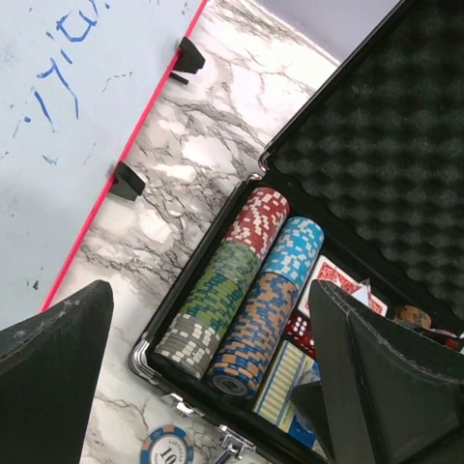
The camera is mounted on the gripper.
The straight-line distance between the gripper tips and the briefcase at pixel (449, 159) is 276 mm.
